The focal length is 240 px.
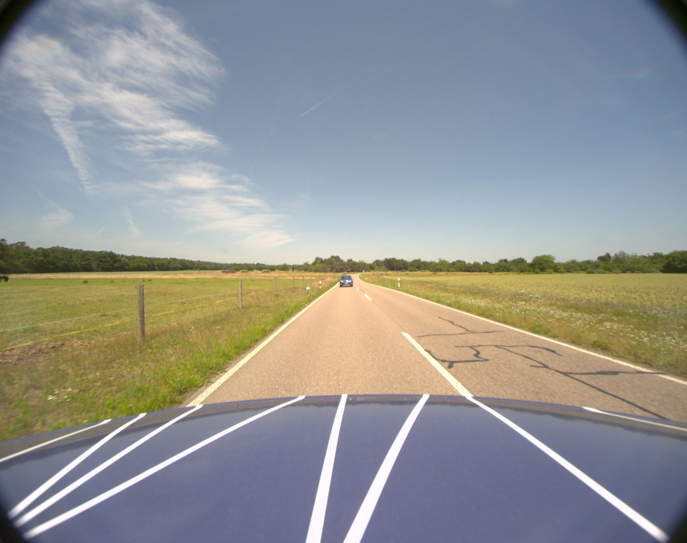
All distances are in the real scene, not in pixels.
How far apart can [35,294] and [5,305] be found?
7.26m

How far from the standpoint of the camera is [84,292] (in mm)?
20352

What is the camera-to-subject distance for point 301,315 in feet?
32.7

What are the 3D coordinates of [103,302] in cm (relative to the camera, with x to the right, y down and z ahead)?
(-1412, 168, 1410)

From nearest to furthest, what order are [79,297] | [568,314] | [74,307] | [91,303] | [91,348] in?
[91,348] → [568,314] → [74,307] → [91,303] → [79,297]

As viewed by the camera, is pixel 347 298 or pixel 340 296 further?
pixel 340 296

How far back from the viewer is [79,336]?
274 inches

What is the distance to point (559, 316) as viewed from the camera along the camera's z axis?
9.69 meters

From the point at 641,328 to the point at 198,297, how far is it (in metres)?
21.6

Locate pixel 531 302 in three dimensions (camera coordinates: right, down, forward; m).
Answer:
(10.63, 1.60, 13.76)

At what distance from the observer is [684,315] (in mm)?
8852

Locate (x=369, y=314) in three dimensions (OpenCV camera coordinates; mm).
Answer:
(1000, 1620, 9851)

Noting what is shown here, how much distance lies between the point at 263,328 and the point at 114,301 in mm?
14108

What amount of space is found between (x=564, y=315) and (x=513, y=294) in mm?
5660

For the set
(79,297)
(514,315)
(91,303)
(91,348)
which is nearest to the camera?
(91,348)

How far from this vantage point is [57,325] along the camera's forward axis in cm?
855

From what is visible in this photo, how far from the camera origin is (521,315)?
334 inches

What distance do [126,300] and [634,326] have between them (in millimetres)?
23930

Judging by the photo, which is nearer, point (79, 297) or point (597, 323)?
point (597, 323)

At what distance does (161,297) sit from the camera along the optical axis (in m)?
16.6

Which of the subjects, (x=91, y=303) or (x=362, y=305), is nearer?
(x=362, y=305)

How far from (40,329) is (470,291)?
24.3m

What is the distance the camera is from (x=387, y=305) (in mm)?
12339
